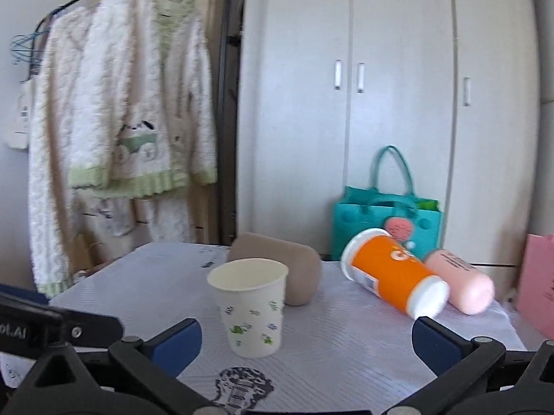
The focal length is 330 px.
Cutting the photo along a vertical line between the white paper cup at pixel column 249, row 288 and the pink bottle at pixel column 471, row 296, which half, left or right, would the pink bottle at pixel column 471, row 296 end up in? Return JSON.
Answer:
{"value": "right"}
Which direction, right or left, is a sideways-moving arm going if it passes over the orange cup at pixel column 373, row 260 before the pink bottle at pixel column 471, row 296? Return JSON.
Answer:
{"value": "right"}
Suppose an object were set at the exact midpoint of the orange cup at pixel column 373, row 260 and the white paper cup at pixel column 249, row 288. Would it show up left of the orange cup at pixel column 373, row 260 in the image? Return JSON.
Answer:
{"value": "yes"}
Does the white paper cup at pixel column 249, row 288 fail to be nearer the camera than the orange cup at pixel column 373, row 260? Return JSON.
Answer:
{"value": "no"}
